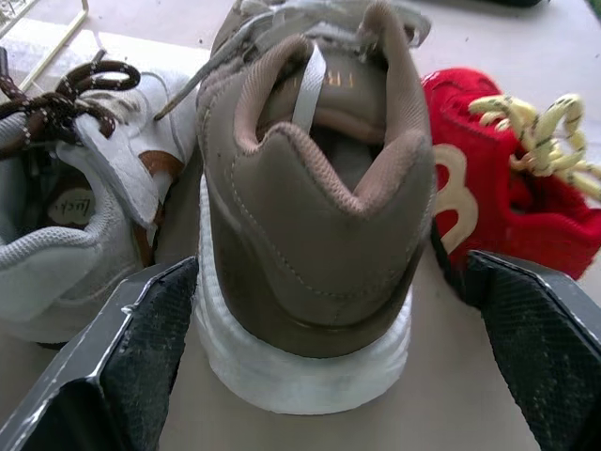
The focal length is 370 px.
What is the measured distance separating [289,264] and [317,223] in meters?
0.013

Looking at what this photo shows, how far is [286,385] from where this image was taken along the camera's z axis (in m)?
0.111

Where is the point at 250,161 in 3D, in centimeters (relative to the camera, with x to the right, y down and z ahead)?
(-1.0, -1.4, 8.0)

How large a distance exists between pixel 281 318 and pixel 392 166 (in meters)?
0.045

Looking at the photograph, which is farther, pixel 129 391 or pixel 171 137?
pixel 171 137

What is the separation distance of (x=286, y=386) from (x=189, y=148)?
124mm

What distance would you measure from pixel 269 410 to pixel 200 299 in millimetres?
41

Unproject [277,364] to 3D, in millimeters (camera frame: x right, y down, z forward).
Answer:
(-6, 41, 109)

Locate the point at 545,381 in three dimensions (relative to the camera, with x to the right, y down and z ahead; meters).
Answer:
(0.048, 0.030, 0.070)

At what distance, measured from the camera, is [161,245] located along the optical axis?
0.546 ft

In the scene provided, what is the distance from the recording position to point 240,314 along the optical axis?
0.102 metres

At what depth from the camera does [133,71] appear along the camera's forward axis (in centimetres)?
14.2

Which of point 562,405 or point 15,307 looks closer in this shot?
point 562,405

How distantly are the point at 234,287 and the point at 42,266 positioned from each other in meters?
0.059

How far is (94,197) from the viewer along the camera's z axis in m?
0.133

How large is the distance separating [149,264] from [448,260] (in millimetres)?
128

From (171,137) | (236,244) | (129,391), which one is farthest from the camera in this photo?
(171,137)

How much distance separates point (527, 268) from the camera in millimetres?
79

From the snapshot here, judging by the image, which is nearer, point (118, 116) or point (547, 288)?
point (547, 288)

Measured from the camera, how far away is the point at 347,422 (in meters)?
0.120

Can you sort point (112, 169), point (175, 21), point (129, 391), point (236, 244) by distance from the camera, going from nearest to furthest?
point (129, 391), point (236, 244), point (112, 169), point (175, 21)

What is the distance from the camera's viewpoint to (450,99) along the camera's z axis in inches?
6.38

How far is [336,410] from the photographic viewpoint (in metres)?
0.119
